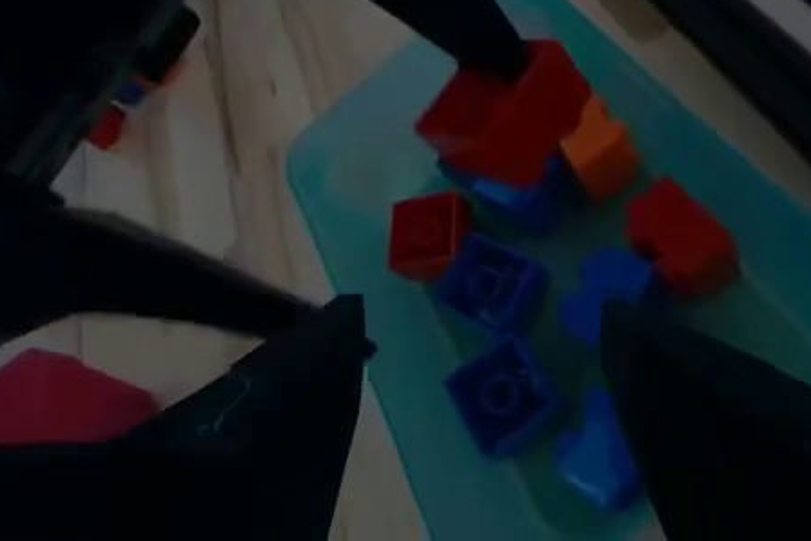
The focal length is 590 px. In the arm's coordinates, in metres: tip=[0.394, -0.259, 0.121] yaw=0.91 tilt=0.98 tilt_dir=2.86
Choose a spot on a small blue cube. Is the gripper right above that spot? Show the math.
Small blue cube: pixel (594, 458)
Going straight down, the gripper lands at: (634, 426)
Offset right in the image: about -0.006 m
Offset up in the image: about -0.014 m
Image right, in the arm's axes = (cos(yaw), sin(yaw)) = (cos(0.91), sin(0.91)) = (0.614, 0.790)
Image up, in the arm's axes = (-sin(yaw), cos(yaw)) = (-0.790, 0.614)
Move = offset right * image right + offset up * image up = -0.006 * (0.614, 0.790) + (-0.014) * (-0.790, 0.614) = (0.007, -0.013) m
Target = tip + move = (0.394, -0.259) + (0.007, -0.013) = (0.401, -0.272) m
Length of the move = sqrt(0.007^2 + (-0.013)^2) = 0.015 m
Lined up (within 0.02 m)? 0.015 < 0.02, so yes
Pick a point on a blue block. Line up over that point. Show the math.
Blue block: pixel (501, 389)
Going straight down, the gripper lands at: (634, 426)
Offset right in the image: about -0.040 m
Offset up in the image: about 0.014 m
Image right, in the arm's axes = (cos(yaw), sin(yaw)) = (cos(0.91), sin(0.91)) = (0.614, 0.790)
Image up, in the arm's axes = (-sin(yaw), cos(yaw)) = (-0.790, 0.614)
Move = offset right * image right + offset up * image up = -0.040 * (0.614, 0.790) + 0.014 * (-0.790, 0.614) = (-0.036, -0.023) m
Target = tip + move = (0.394, -0.259) + (-0.036, -0.023) = (0.358, -0.282) m
Length of the move = sqrt((-0.036)^2 + (-0.023)^2) = 0.043 m
Already lined up (within 0.02 m)? 0.043 >= 0.02, so no
